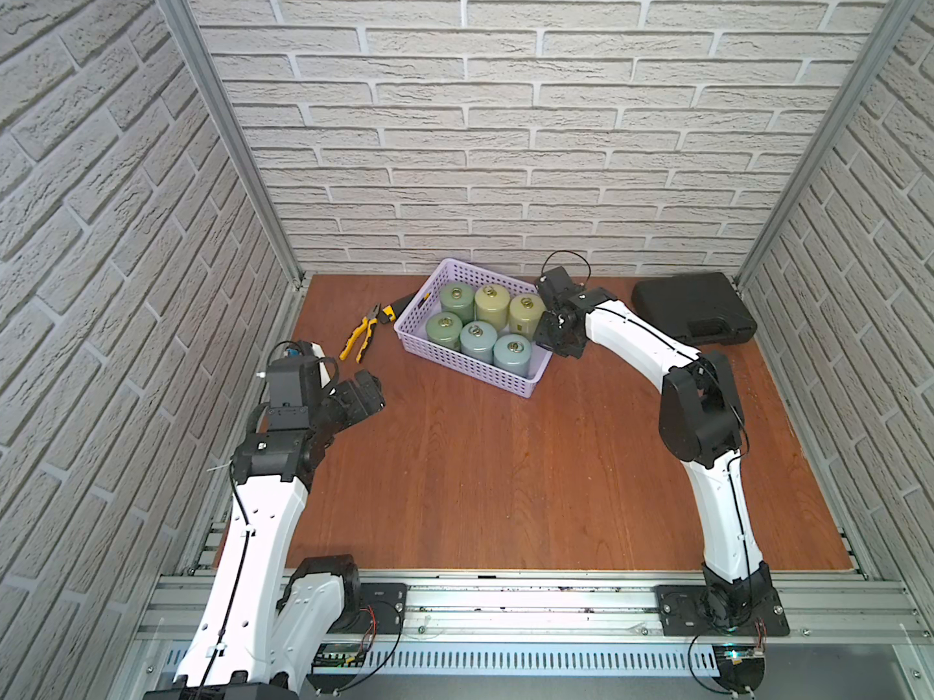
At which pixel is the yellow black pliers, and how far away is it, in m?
(378, 315), 1.128 m
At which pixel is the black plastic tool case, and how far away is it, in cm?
(704, 309), 108.9 cm
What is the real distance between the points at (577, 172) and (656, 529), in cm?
73.8
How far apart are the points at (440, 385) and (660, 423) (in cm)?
52.6
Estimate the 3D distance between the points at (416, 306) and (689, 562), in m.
0.733
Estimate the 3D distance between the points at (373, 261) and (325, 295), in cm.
14.9
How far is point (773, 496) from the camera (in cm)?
88.0
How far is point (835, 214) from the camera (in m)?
0.937
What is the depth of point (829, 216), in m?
0.957
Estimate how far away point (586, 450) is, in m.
0.935
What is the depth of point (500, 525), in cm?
84.3
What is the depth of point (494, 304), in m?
1.064
